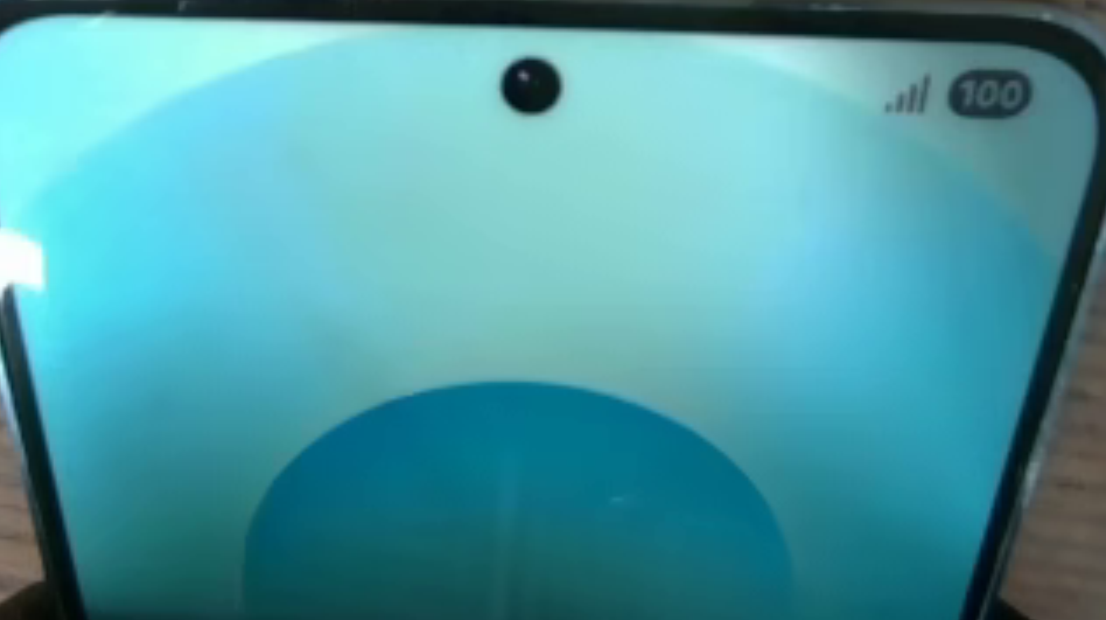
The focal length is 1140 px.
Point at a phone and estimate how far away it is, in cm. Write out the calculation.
Pixel: (537, 292)
Edges: (12, 420), (1044, 420)
Size in pixels = 1044 - 12 = 1032 px
Physical size: about 6.8 cm
Distance = focal length * physical size / size in pixels = 1140 * 6.8 / 1032 = 7.5 cm
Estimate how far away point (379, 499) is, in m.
0.078
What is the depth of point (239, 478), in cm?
7.7
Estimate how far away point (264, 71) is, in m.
0.064
